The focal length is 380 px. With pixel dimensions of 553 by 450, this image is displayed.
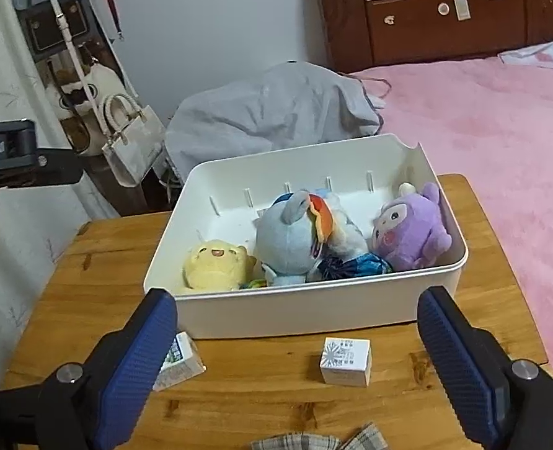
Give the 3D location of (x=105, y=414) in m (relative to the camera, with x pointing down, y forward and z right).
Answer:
(0.041, 0.069, -0.037)

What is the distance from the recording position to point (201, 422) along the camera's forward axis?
1.094ft

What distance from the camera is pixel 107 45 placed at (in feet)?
2.89

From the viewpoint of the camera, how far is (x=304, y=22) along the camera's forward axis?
3.767ft

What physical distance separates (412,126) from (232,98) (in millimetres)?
483

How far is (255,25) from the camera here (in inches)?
45.43

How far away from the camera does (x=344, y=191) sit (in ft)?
1.77

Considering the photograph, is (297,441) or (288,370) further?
(288,370)

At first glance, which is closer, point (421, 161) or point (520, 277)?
point (421, 161)

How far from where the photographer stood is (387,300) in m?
0.33

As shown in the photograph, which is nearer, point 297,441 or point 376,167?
point 297,441

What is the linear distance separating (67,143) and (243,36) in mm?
680

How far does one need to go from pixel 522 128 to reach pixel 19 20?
1.26 meters

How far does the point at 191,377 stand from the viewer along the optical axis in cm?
37.6

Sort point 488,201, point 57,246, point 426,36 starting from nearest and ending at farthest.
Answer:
point 488,201, point 57,246, point 426,36

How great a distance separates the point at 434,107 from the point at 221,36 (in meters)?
0.74

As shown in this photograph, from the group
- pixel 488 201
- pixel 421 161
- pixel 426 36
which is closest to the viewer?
pixel 421 161

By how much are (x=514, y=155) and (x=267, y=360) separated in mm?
674

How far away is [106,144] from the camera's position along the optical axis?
91.0cm

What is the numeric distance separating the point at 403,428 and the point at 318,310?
0.14m

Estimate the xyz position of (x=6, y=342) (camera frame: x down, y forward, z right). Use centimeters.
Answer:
(21.2, 51.7, -46.5)

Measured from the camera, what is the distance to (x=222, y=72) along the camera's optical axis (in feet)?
4.11

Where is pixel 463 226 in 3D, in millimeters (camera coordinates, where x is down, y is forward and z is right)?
(6, 444, 236)
